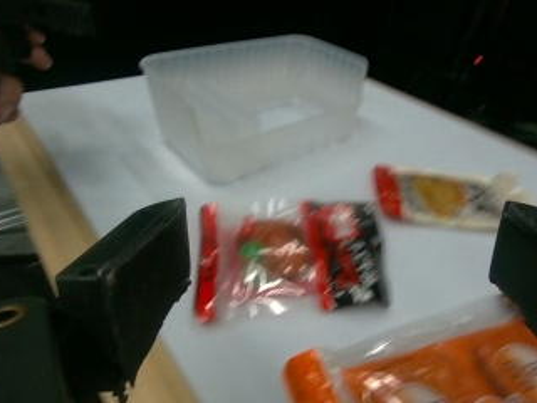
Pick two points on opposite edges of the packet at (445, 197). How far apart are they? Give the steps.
Real size ≈ 16.5 cm
Edge pixels: (376, 194), (531, 202)
Size in the image = sqrt((531 - 376)^2 + (202 - 194)^2) = 155 px
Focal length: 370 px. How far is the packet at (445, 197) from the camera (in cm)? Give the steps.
Depth = focal length * real size / size in the image = 370 * 16.5 / 155 = 39.4 cm
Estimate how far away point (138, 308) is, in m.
0.068
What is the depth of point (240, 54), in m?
0.462
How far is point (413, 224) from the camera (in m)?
0.352
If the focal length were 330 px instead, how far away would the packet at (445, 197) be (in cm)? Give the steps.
Depth = focal length * real size / size in the image = 330 * 16.5 / 155 = 35.1 cm
